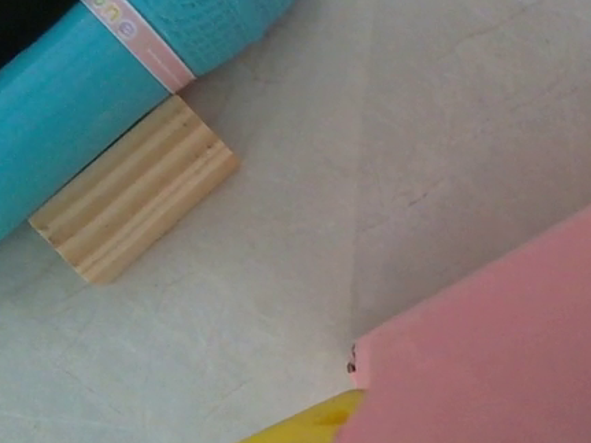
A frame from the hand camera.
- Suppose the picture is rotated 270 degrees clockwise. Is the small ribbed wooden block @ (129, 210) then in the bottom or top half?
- bottom
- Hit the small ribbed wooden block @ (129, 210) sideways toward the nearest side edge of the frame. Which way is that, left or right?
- left
